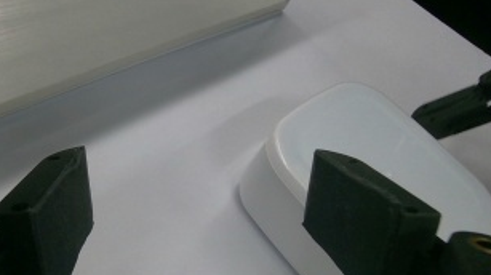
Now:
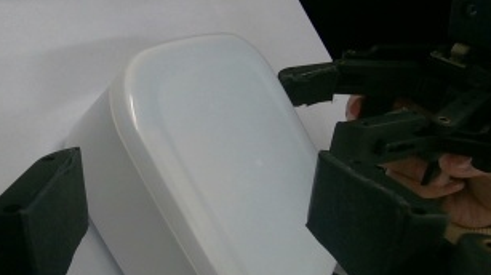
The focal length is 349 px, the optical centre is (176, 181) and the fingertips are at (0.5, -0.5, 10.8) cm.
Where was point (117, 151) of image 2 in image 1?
[276, 180]
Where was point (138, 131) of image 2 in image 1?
[286, 166]
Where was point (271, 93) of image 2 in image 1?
[396, 122]
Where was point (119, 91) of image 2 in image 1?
[271, 140]
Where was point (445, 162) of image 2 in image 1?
out of view
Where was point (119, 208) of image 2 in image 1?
[285, 221]
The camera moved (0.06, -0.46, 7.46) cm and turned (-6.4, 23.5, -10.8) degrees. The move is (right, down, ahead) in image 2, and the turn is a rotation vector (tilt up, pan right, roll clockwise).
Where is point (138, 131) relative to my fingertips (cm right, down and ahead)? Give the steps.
Match in image 1: (286, 166)
Lens distortion: too large to triangulate
Estimated depth ≈ 11.6 cm
Right of the camera = (x - centre x) × depth / focal length = (138 - 176) × 11.6 / 349 = -1.3 cm
Down from the camera = (y - centre y) × depth / focal length = (131 - 181) × 11.6 / 349 = -1.7 cm
Offset = (right, down, depth) - fingertips = (-1.3, -1.7, 11.6) - (0.5, -0.5, 10.8) = (-1.8, -1.2, 0.8) cm
Between the fingers? maybe
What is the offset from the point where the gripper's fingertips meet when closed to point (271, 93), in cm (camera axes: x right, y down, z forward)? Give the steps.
Match in image 1: (396, 122)
Lens distortion: small, but the point shifts too little to triangulate reliably
Estimated depth ≈ 18.1 cm
Right of the camera = (x - centre x) × depth / focal length = (271 - 176) × 18.1 / 349 = 4.9 cm
Down from the camera = (y - centre y) × depth / focal length = (93 - 181) × 18.1 / 349 = -4.6 cm
Offset = (right, down, depth) - fingertips = (4.9, -4.6, 18.1) - (0.5, -0.5, 10.8) = (4.4, -4.1, 7.3) cm
Between the fingers? no
